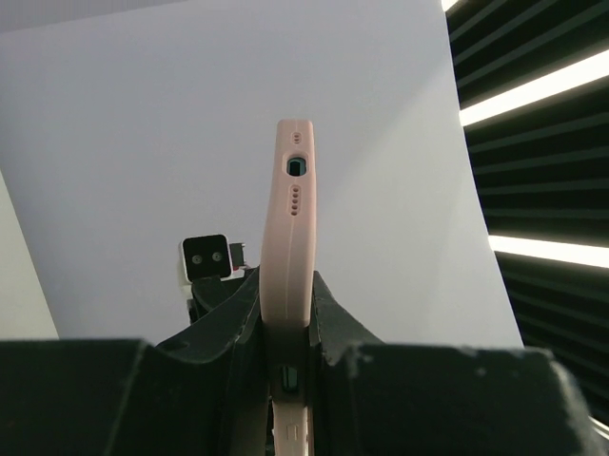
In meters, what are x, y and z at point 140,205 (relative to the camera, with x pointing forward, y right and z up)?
(0.711, -0.309, 0.051)

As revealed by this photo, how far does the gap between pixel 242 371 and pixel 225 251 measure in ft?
0.910

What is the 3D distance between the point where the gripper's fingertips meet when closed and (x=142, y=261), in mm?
644

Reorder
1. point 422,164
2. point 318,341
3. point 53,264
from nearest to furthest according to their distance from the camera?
point 318,341 → point 53,264 → point 422,164

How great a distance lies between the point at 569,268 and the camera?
7.042ft

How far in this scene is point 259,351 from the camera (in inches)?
3.64

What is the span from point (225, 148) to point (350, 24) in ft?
1.240

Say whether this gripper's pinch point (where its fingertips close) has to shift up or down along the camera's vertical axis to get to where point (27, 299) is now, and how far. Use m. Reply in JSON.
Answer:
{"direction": "down", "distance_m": 0.089}

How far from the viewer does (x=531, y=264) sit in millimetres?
2387

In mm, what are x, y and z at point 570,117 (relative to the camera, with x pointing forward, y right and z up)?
(1854, 1345, 578)

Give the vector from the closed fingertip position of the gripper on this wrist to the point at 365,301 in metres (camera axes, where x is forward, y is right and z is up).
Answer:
(0.672, 0.144, -0.135)

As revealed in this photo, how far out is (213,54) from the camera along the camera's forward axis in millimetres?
728

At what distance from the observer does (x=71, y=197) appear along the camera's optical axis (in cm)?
68.5

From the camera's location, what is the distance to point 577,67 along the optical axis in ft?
5.702

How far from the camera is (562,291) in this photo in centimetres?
218.3

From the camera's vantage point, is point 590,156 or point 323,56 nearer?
point 323,56

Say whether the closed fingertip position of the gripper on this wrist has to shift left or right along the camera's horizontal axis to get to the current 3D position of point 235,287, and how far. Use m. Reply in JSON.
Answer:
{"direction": "left", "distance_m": 0.051}

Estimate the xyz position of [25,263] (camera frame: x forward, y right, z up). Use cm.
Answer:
(60.9, -45.7, -5.2)

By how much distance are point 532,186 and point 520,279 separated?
678mm

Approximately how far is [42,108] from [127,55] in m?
0.180

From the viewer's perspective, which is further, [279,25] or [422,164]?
[422,164]

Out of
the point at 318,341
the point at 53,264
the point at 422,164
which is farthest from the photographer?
the point at 422,164

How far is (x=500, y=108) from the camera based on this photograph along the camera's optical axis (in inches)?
86.05

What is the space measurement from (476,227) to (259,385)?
89.3 centimetres

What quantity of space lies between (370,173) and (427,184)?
0.465 feet

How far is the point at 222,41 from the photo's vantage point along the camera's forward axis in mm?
730

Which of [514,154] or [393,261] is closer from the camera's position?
[393,261]
